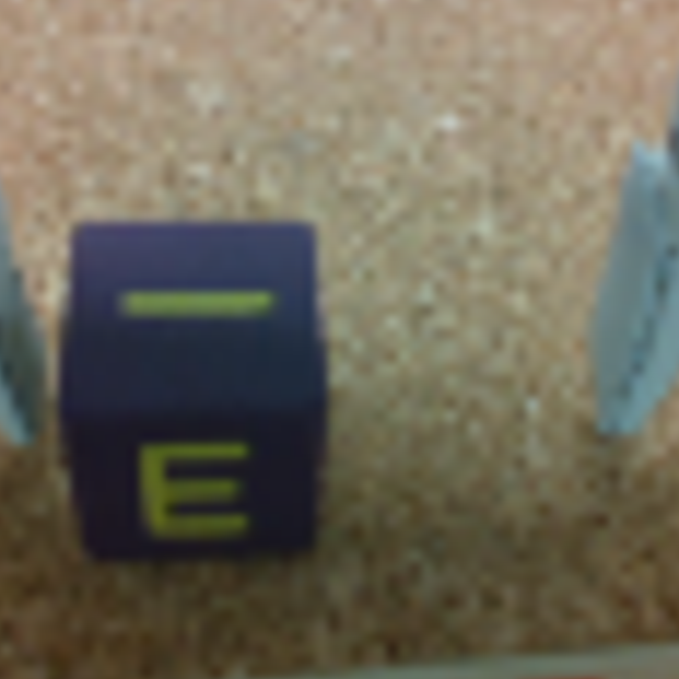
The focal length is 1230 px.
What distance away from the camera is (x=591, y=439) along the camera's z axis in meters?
0.200

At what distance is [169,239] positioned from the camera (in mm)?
173

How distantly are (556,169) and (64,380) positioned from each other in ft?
0.403

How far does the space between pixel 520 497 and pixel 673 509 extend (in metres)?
0.024

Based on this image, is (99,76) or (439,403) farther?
(99,76)

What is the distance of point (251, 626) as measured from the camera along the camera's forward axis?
0.175 meters

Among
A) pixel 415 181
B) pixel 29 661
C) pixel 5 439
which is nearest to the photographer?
pixel 29 661

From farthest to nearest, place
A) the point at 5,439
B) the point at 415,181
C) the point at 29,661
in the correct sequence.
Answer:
the point at 415,181 → the point at 5,439 → the point at 29,661

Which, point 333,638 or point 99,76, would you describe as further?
point 99,76

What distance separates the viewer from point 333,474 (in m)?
0.192

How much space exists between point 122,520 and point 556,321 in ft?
0.284

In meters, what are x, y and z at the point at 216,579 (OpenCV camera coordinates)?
(-0.018, 0.035, 0.179)

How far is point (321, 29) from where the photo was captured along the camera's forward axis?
26.9cm

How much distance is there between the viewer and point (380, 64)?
0.860 ft

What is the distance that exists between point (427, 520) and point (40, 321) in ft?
0.242

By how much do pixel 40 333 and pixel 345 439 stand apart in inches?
2.15

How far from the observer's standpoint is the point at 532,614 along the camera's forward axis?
0.179 metres

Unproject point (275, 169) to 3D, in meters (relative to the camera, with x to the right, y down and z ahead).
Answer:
(-0.012, -0.033, 0.238)

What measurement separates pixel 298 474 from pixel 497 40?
0.140 metres

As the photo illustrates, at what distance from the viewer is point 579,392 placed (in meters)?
0.206

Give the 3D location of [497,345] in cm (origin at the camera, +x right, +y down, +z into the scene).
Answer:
(2.7, 0.1, 21.2)

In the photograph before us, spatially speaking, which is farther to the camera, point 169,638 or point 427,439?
point 427,439

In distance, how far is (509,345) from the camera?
21.2cm
